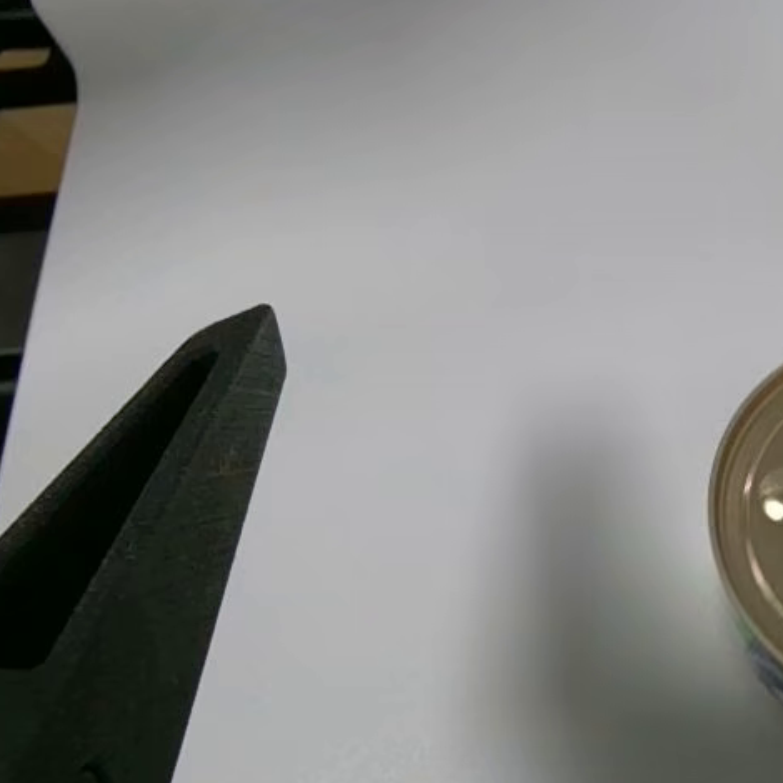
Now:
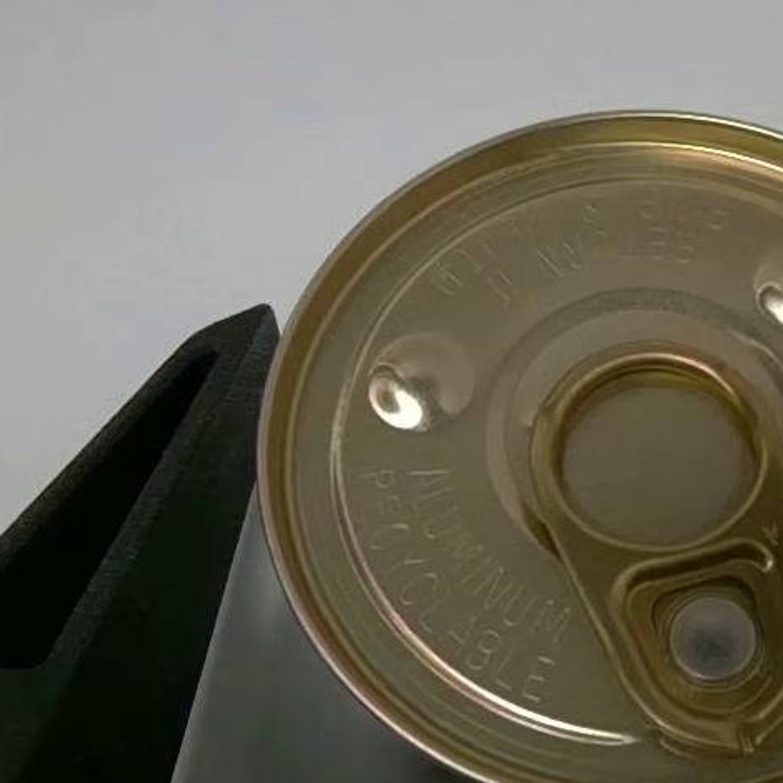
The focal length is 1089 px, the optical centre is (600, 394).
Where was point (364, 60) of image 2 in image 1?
[645, 249]
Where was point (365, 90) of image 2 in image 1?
[650, 271]
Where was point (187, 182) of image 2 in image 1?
[540, 341]
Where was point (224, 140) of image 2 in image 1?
[559, 310]
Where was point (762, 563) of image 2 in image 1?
out of view
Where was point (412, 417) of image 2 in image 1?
out of view
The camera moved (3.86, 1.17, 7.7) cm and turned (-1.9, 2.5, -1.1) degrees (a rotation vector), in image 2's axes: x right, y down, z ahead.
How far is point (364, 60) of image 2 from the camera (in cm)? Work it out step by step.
In image 1: (645, 249)
Lens distortion: small
Corrected for the turn = (645, 249) rotated by (1.9, -2.5, 1.1) degrees = (601, 213)
Disparity in x = 601 - 364 = 237 px
Pixels from centre = 601 - 600 = 1 px
Depth = (focal length * move right - pixels from centre * move ahead) / disparity = (1089 * 3.86 - 1 * 7.7) / 237 = (4203.54 - 7.7) / 237 = 4195.84 / 237 = 17.7 cm
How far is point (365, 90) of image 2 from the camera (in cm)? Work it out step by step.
In image 1: (650, 271)
Lens distortion: small
Corrected for the turn = (650, 271) rotated by (1.9, -2.5, 1.1) degrees = (605, 235)
Disparity in x = 605 - 365 = 240 px
Pixels from centre = 605 - 600 = 5 px
Depth = (focal length * move right - pixels from centre * move ahead) / disparity = (1089 * 3.86 - 5 * 7.7) / 240 = (4203.54 - 38.5) / 240 = 4165.04 / 240 = 17.4 cm
